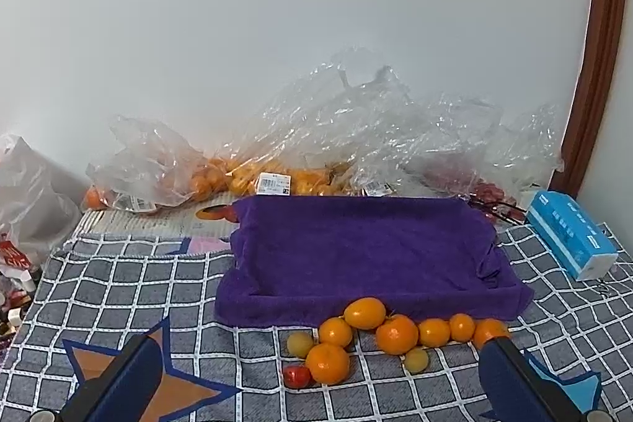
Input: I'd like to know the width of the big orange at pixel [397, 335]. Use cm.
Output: Somewhere near 4.3 centimeters.
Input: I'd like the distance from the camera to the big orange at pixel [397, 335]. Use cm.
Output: Somewhere near 36.1 centimeters.
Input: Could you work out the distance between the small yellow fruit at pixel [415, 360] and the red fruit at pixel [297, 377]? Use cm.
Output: ~11.7 centimeters
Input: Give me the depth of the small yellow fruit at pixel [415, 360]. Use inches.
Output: Close to 14.0 inches.
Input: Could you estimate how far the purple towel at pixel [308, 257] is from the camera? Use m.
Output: Depth: 0.493 meters.
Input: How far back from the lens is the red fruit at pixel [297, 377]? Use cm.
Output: The camera is 33.3 centimeters from the red fruit at pixel [297, 377].
